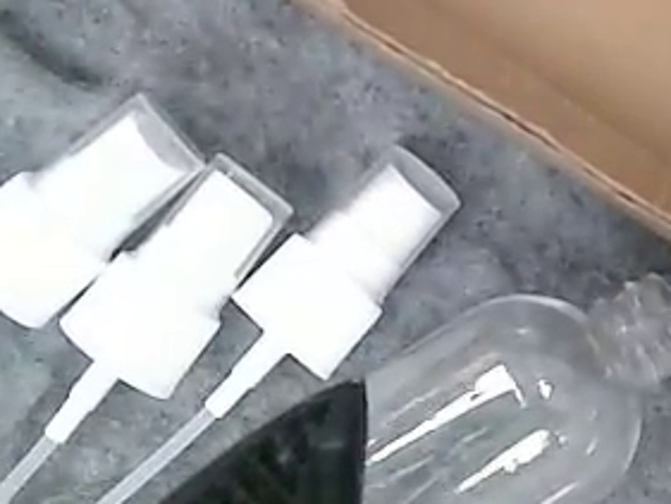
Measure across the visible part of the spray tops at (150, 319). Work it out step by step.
Actual size ≈ 5.6 cm
Endpoints: (62, 417), (264, 193)
Apparent size = √((264 - 62)² + (417 - 193)²) = 302 px
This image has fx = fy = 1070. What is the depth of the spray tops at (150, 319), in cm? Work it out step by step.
Depth = focal length × actual size / apparent size = 1070 × 5.6 / 302 = 19.8 cm
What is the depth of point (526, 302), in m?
0.217
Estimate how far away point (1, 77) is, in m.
0.195
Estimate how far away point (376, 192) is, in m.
0.199
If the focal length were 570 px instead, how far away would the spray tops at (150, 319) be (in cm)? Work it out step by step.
Depth = focal length × actual size / apparent size = 570 × 5.6 / 302 = 10.6 cm
